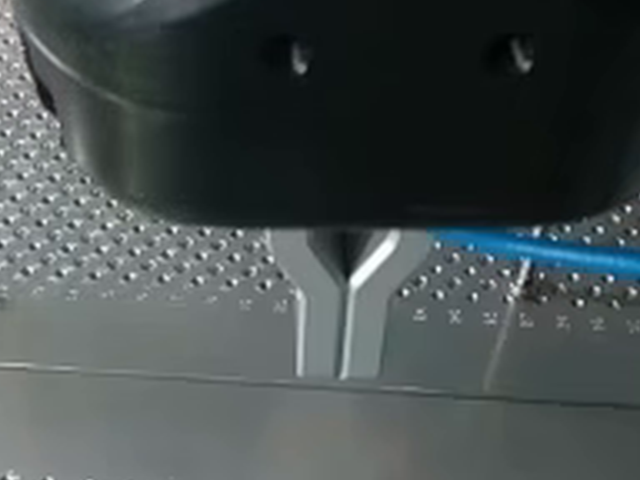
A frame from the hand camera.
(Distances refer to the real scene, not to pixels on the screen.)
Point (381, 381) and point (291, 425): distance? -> Approx. 5.7 centimetres
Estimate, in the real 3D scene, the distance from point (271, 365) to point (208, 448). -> Approx. 6.3 centimetres
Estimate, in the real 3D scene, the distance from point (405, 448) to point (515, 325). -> Approx. 10.9 centimetres
